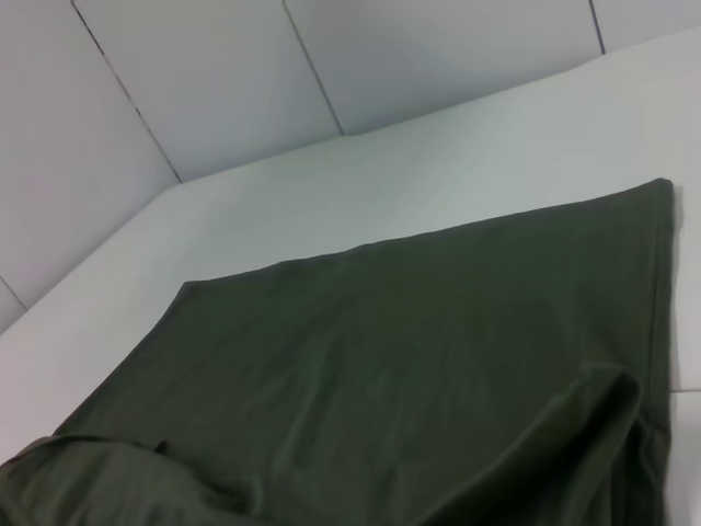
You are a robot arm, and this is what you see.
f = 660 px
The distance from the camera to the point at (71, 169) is 107.3cm.
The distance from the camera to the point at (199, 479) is 46.4cm.
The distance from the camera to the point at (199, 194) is 111.1cm.
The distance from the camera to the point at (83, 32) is 108.7cm.
